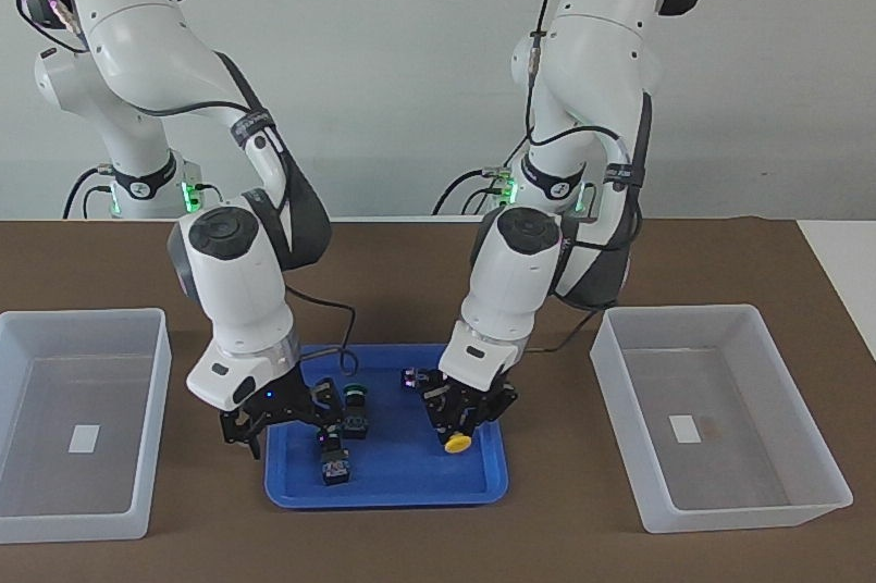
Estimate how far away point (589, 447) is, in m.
0.977
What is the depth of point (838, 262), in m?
1.211
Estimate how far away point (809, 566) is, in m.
0.886
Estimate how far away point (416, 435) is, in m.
0.985
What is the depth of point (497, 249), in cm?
71.3
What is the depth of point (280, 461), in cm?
93.5
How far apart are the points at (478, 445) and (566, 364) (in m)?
0.217
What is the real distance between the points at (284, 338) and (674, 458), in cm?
62.0
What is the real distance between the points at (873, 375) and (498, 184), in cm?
75.8
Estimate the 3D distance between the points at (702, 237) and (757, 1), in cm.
78.3
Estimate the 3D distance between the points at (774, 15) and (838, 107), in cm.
40.3
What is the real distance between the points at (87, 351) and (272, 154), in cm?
50.0
